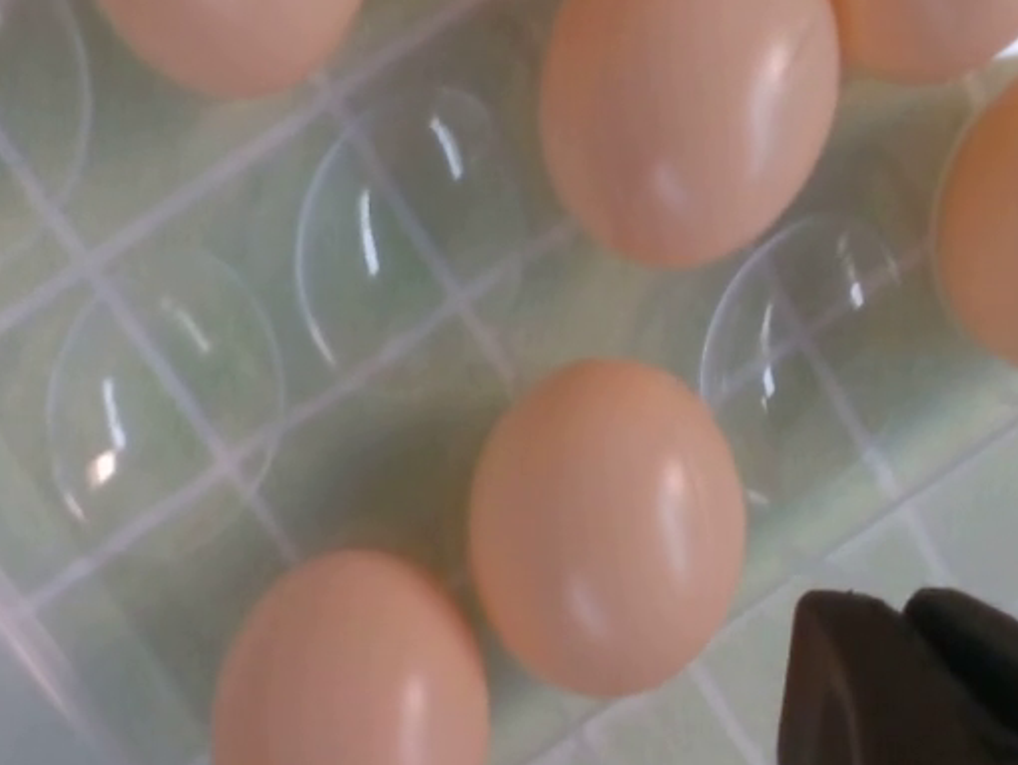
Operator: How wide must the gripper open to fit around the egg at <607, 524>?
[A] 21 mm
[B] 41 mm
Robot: [B] 41 mm
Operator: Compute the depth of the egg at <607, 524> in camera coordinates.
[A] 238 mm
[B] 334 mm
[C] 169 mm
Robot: [C] 169 mm
